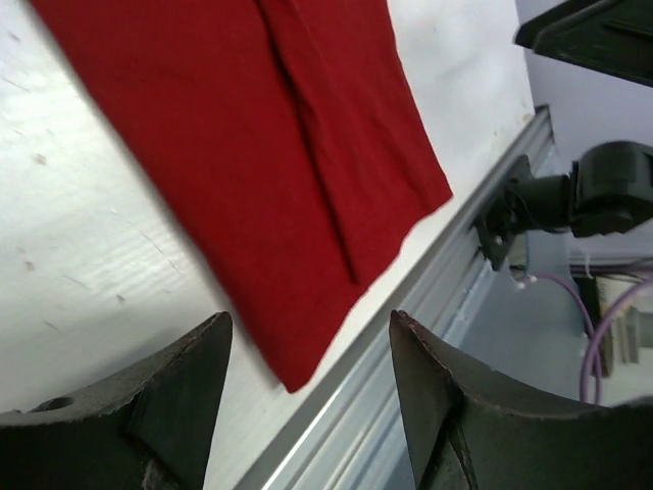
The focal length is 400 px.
I wonder if point <402, 338> is further away from the camera than point <268, 239>. -> no
I'd like the distance from the camera to point <100, 371>. -> 14.5 cm
Find the real distance, not the image one, between point <388, 97> and point <268, 239>. -> 15.4 cm
What's the camera depth reading for point <207, 472>? -> 17.6 cm
In three-dimensional space, how far apart are point <365, 132> and point <604, 16>? -> 15.1 cm
